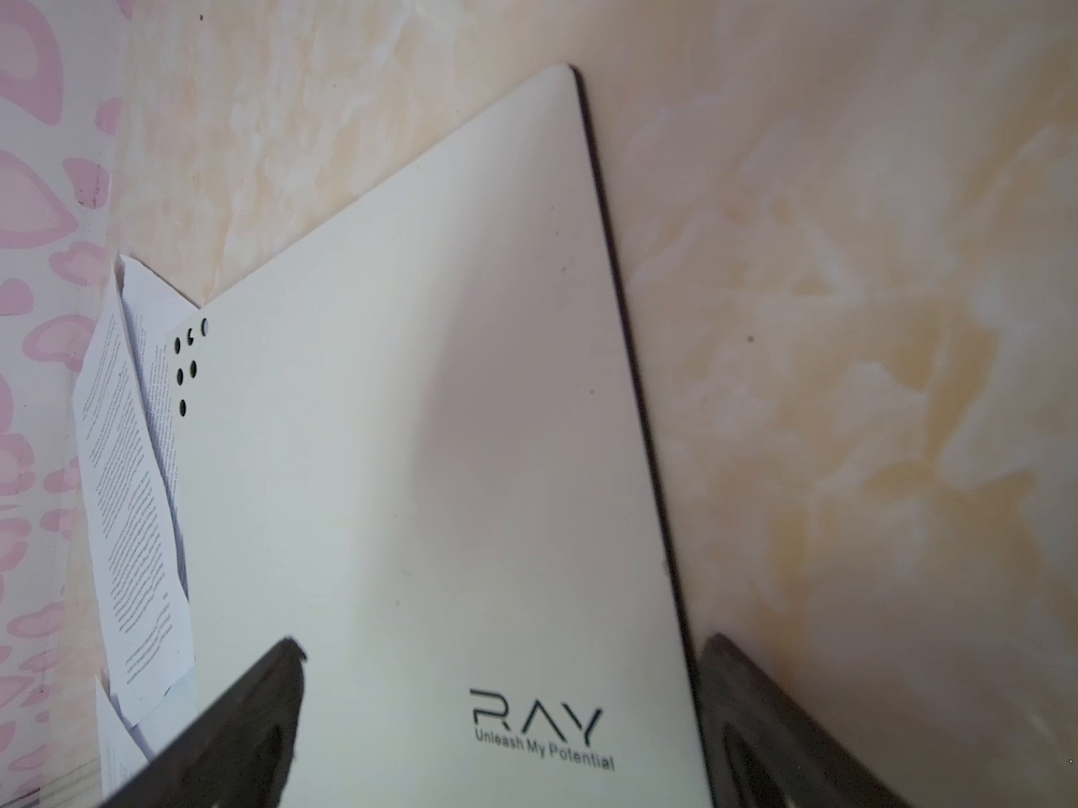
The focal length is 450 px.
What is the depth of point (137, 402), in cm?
33.6
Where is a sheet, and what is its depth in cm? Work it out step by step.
Position in the image: (146, 629)
Opposite edges: (98, 322), (158, 703)
Span in the image = √((158 − 98)² + (703 − 322)²) = 386 px
Real span ≈ 29.3 cm
Distance from the camera = focal length × real span ÷ span in the image = 450 × 29.3 ÷ 386 = 34.2 cm
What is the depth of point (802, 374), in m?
0.09
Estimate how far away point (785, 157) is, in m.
0.09
